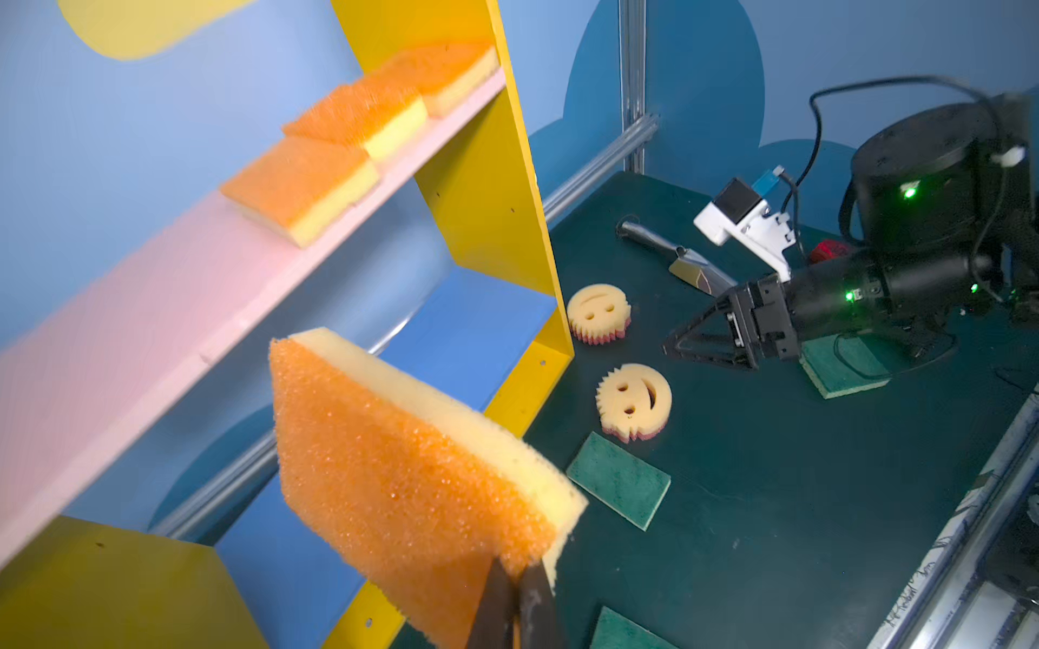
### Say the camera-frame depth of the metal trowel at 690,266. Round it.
63 centimetres

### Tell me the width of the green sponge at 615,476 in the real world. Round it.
7 centimetres

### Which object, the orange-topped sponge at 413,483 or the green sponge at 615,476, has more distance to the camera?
the green sponge

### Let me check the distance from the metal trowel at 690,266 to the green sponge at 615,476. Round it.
37 centimetres

